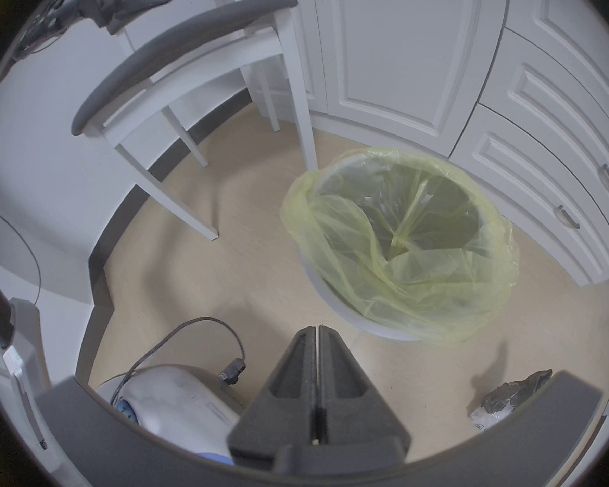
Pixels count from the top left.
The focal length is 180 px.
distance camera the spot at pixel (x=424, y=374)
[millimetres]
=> 280 mm
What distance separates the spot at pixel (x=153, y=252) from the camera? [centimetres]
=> 53.0 cm
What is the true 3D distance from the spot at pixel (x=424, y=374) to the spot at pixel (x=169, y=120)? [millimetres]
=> 1002 mm
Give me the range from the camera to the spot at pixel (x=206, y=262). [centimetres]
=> 47.1 cm
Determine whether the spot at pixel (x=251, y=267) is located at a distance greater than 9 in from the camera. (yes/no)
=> yes
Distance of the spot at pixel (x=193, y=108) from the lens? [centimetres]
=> 61.6 cm
